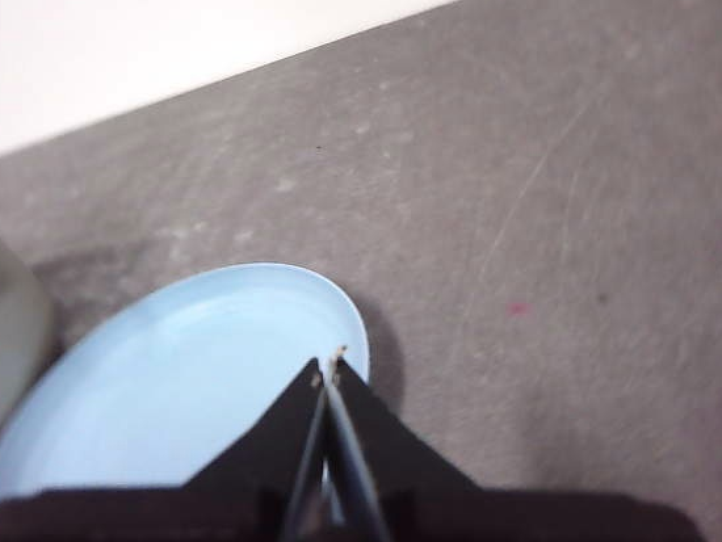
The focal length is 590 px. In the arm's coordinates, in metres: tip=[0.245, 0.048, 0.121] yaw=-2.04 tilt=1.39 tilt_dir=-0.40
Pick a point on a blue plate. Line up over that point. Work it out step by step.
Blue plate: at (160, 394)
Spot straight below the gripper: below the image
Offset right in the image ~ -0.131 m
Offset up in the image ~ 0.133 m
Image right, in the arm's axes = (cos(yaw), sin(yaw)) = (cos(-2.04), sin(-2.04)) = (-0.452, -0.892)
Image up, in the arm's axes = (-sin(yaw), cos(yaw)) = (0.892, -0.452)
Move = offset right * image right + offset up * image up = -0.131 * (-0.452, -0.892) + 0.133 * (0.892, -0.452) = (0.178, 0.057) m
New position = tip + move = (0.245, 0.048) + (0.178, 0.057) = (0.423, 0.105) m
Distance to move = sqrt(0.178**2 + 0.057**2) = 0.187 m
Lined up to begin with (within 0.02 m)? 0.187 >= 0.02, so no
